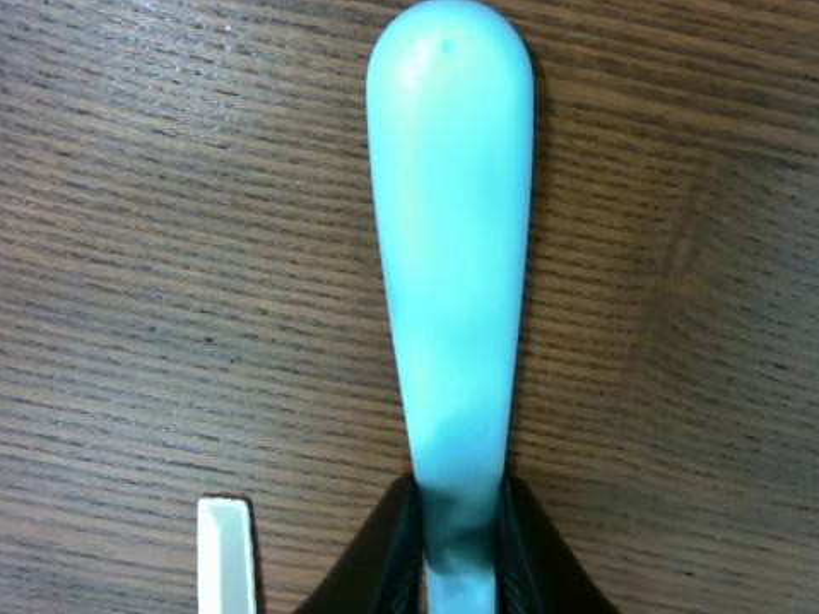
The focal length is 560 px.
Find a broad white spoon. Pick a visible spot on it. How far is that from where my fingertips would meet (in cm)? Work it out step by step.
Where the fingertips would meet: at (458, 503), depth: about 9.5 cm
Broad white spoon: at (450, 67), depth: about 6.9 cm
Ahead = object depth - fingertip depth = 6.9 - 9.5 = -2.6 cm
Right of the fingertips: about -0.1 cm
Down from the fingertips: about -6.4 cm
Distance = sqrt(ahead^2 + right^2 + down^2) = sqrt((-2.6)^2 + (-0.1)^2 + (-6.4)^2) = 6.9 cm
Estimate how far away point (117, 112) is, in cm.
7.9
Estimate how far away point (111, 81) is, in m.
0.078
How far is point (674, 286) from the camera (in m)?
0.088
